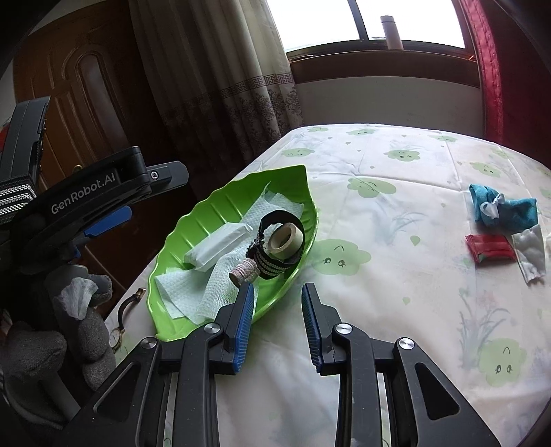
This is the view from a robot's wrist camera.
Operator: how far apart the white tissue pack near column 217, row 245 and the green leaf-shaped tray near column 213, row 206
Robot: 8.7 centimetres.
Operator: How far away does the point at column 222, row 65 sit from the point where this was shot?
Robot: 69.8 centimetres.
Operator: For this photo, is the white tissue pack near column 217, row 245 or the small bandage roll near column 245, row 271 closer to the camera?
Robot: The small bandage roll.
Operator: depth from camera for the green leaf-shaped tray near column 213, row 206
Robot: 27.7 centimetres.
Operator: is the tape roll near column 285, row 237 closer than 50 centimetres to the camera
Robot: Yes.
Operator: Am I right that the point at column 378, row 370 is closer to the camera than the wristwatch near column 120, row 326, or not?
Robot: Yes.
